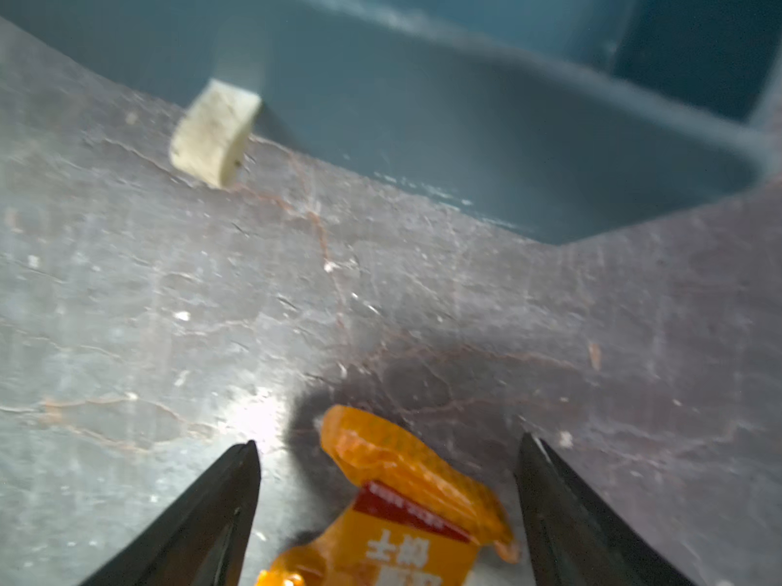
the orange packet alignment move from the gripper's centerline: 0.9 centimeters right, then 0.8 centimeters down
